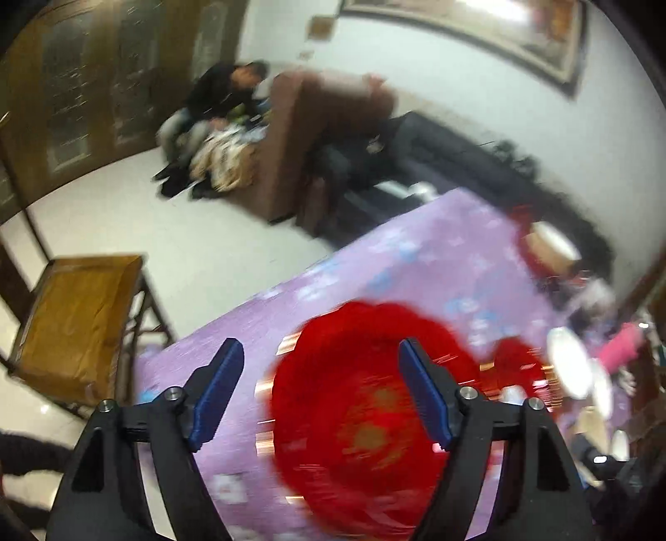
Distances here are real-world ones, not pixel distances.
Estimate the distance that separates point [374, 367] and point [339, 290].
Roughly 0.3 ft.
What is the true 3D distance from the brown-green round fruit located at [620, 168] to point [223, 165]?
There isn't a brown-green round fruit in this view.
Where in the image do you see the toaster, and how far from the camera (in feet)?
I don't see any toaster in this image.
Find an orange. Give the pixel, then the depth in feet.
I'd need a view that shows the orange, and this one doesn't.
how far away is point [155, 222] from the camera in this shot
Depth: 4.4 ft.
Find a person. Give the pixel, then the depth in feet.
[216, 104], 5.0 ft
